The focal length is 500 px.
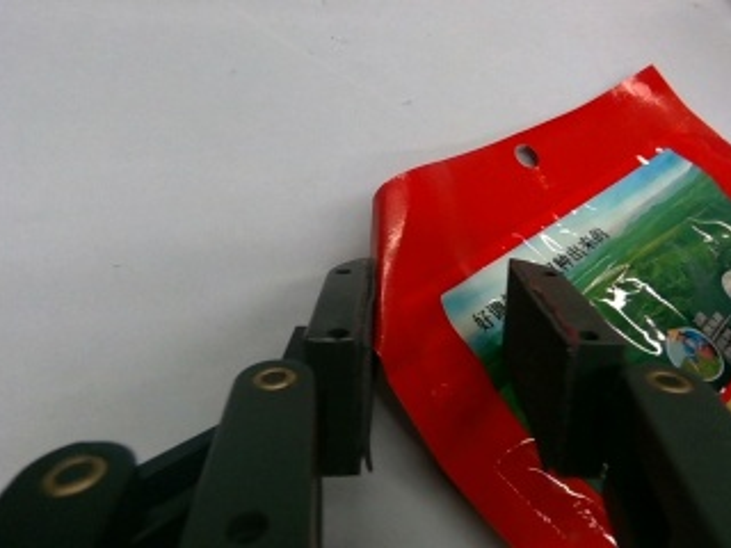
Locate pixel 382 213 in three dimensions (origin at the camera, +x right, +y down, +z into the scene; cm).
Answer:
(0.4, -1.3, 10.5)

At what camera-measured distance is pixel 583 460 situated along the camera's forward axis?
0.239ft

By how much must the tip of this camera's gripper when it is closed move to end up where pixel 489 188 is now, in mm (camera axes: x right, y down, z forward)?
(15, -29, 11)

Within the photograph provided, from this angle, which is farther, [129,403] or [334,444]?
[129,403]

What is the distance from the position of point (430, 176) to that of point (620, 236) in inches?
2.11

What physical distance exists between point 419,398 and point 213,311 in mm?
50

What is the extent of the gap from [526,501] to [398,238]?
0.176ft

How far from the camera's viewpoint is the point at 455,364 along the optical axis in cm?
9.3

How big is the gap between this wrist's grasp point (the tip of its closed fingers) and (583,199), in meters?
0.056

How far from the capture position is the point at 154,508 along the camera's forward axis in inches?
2.44

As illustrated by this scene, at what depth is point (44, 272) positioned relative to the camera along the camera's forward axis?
10.9cm

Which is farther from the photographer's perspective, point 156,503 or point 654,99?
point 654,99

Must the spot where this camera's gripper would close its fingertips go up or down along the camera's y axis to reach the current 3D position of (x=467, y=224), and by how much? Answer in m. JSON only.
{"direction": "up", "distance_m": 0.019}

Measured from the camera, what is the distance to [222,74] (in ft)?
0.483

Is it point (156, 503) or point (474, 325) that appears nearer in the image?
point (156, 503)

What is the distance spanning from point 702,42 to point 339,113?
6.72 inches

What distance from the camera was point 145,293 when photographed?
110mm

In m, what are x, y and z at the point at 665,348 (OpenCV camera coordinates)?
(0.066, 0.016, 0.105)

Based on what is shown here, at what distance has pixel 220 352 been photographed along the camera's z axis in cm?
10.6

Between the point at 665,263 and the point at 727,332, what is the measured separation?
0.069ft

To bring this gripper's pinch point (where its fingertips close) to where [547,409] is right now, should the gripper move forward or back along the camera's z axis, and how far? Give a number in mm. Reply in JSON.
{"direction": "back", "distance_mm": 36}

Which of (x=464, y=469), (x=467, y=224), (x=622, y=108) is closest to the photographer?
(x=464, y=469)

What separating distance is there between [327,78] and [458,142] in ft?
0.147

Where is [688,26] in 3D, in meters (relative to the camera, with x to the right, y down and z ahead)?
(0.142, -0.109, 0.208)

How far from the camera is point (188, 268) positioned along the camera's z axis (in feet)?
0.377

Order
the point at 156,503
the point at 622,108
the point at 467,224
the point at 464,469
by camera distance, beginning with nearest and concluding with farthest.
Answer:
the point at 156,503 < the point at 464,469 < the point at 467,224 < the point at 622,108

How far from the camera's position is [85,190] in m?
0.120
